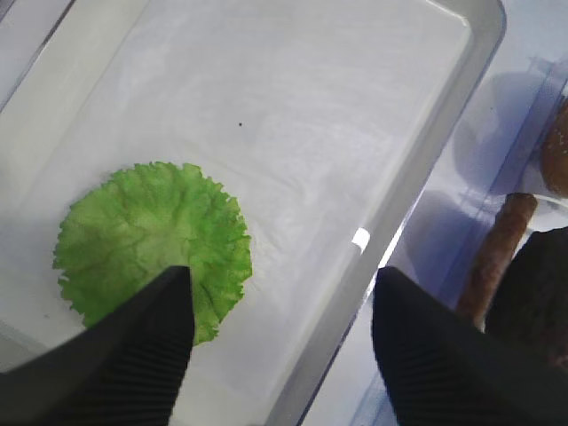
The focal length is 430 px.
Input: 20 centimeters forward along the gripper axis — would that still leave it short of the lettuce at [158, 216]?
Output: No
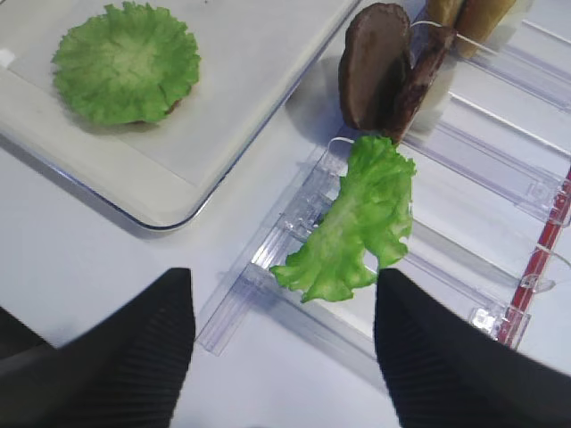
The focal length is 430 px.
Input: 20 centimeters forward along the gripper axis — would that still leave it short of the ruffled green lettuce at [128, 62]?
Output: Yes
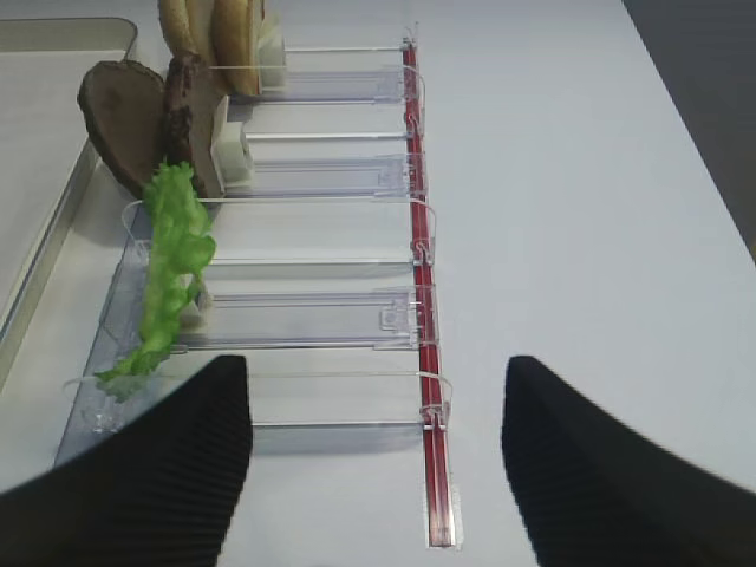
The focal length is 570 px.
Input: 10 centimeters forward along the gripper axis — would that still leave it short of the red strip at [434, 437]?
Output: Yes
